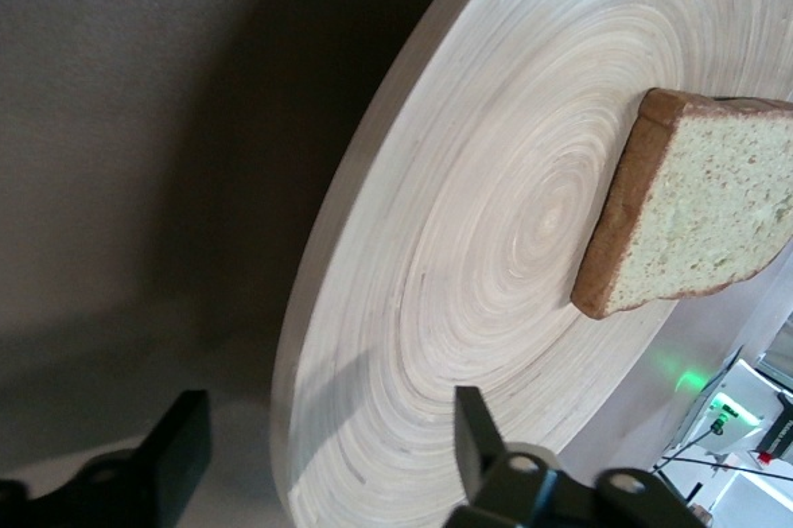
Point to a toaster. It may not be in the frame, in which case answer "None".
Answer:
None
Estimate how far the bread at column 699, row 206 sits to the left or right of the gripper tips. In meters, please. Just the number. Positive means right. It may not be in the frame, in which case answer "None".
Answer:
0.173
